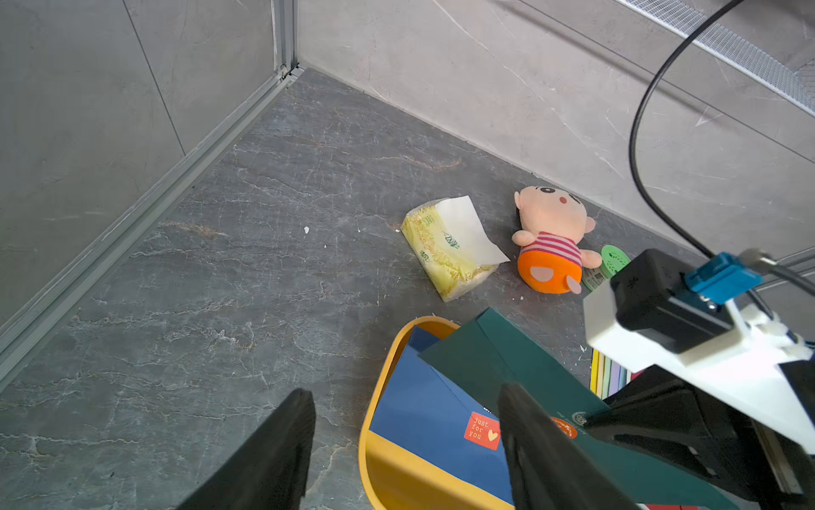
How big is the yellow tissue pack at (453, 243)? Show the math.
Physical size: about 12.8 cm
Opposite edges: (428, 202), (478, 284)
Size in pixels = sqrt((478 - 428)^2 + (284 - 202)^2) = 96 px
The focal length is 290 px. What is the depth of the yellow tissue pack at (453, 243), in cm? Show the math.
Depth = focal length * physical size / size in pixels = 290 * 12.8 / 96 = 38.7 cm
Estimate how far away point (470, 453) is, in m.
0.295
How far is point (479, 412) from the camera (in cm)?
29.2
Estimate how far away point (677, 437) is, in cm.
15.4
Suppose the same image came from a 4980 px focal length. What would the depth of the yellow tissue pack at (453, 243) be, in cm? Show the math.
Depth = focal length * physical size / size in pixels = 4980 * 12.8 / 96 = 664.0 cm
